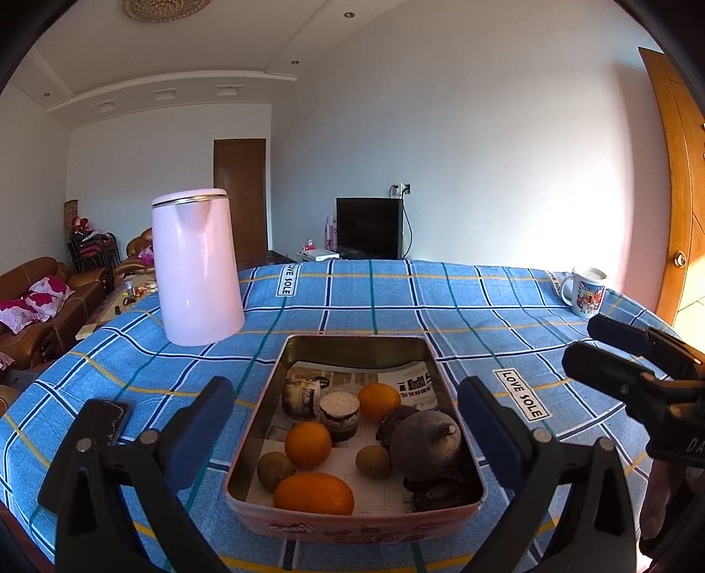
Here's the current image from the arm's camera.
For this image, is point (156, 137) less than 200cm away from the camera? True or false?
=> false
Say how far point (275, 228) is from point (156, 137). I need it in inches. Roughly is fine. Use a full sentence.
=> The Euclidean distance from point (275, 228) to point (156, 137) measures 101in.
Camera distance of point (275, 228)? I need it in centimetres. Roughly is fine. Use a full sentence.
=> In camera coordinates, point (275, 228) has a depth of 418cm.
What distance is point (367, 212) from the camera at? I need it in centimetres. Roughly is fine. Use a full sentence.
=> Along the camera's viewing axis, point (367, 212) is 190cm out.
